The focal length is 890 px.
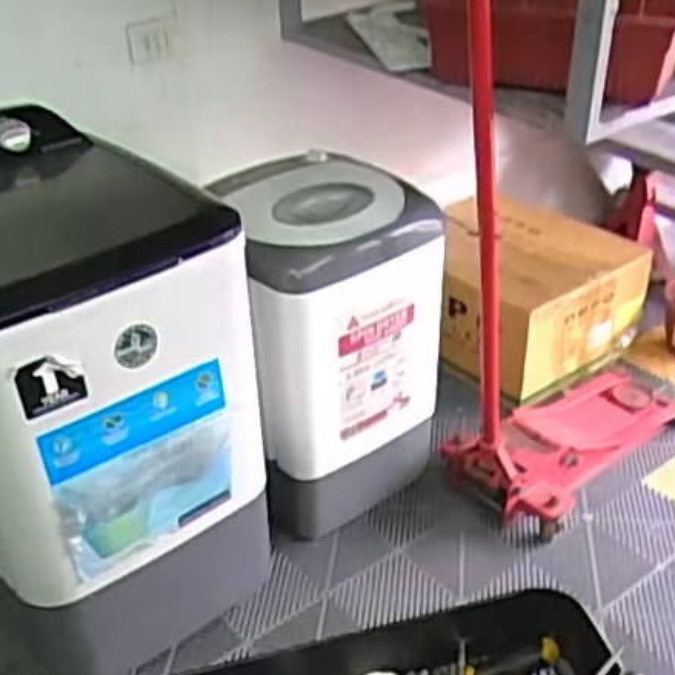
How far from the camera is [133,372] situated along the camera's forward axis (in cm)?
129.9

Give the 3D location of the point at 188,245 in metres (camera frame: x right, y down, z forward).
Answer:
(-0.217, -0.132, 1.330)

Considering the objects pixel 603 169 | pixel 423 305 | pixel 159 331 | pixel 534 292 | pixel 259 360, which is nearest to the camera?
pixel 159 331

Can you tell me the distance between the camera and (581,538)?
1874mm

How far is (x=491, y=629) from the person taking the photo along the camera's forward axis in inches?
32.23

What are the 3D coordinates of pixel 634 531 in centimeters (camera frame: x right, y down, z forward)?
(65.1, 42.4, 190.7)

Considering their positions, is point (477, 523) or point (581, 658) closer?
point (581, 658)

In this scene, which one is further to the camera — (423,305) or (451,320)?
(451,320)

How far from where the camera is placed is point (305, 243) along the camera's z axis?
1.61 metres

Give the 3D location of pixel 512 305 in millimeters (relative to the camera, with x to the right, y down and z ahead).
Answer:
(421, -74, 2150)

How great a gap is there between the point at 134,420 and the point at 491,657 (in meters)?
0.70

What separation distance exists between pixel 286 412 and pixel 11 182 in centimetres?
61.8

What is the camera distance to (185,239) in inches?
51.96

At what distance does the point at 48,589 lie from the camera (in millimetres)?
1393

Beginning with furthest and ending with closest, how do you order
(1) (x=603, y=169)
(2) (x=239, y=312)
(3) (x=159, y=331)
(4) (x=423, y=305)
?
(1) (x=603, y=169), (4) (x=423, y=305), (2) (x=239, y=312), (3) (x=159, y=331)

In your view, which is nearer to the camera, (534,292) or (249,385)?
(249,385)

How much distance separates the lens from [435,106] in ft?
7.12

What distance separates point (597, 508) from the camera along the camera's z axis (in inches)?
76.81

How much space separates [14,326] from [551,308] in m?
1.37

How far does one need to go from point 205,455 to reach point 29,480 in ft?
0.94

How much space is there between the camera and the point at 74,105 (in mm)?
1981

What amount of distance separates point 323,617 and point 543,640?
974 mm

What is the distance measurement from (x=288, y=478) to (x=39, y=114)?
0.80 m
